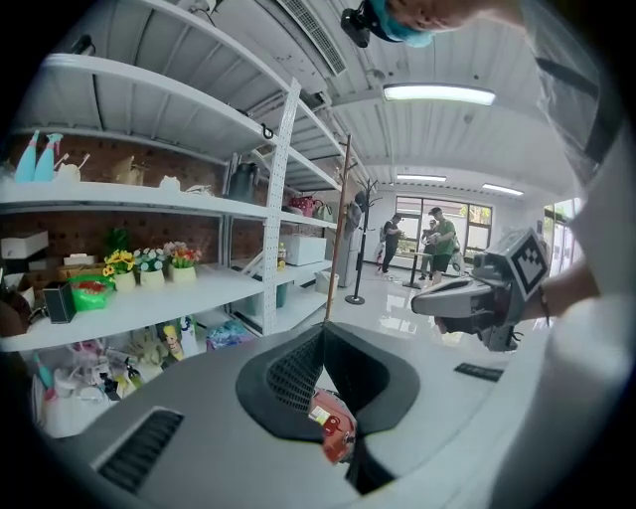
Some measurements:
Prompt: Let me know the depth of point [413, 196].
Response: 4.59 meters

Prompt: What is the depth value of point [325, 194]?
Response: 2.63 meters

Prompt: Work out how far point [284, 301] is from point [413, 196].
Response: 5.43 meters

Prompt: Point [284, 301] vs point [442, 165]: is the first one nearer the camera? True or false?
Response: true

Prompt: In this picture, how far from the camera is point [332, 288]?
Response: 1.15 meters

